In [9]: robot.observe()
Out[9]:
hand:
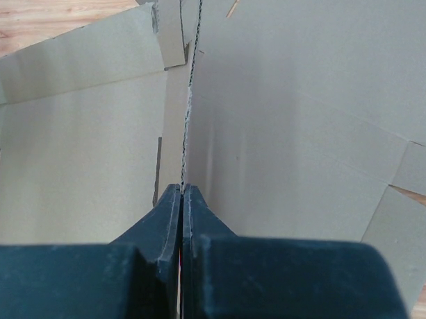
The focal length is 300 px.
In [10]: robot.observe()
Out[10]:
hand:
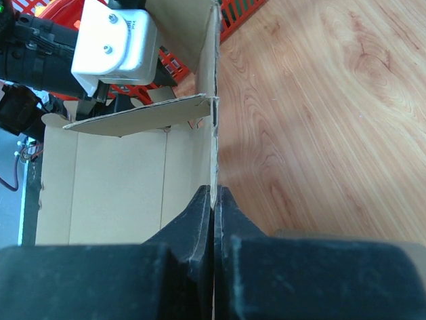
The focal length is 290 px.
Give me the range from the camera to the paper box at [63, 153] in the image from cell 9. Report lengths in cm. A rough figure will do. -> 30
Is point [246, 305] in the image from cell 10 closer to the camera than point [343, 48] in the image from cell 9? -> Yes
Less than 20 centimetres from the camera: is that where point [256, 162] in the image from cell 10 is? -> No
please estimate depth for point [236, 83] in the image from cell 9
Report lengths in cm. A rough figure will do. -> 38
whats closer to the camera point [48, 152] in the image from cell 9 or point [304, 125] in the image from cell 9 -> point [48, 152] in the image from cell 9
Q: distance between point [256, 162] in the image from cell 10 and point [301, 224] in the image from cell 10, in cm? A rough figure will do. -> 11
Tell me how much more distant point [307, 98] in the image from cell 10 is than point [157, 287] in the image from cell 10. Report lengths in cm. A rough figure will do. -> 40
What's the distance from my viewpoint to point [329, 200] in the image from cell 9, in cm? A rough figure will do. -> 34
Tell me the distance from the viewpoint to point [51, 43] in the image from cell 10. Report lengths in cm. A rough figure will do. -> 23
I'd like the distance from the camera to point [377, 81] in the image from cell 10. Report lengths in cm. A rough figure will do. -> 39
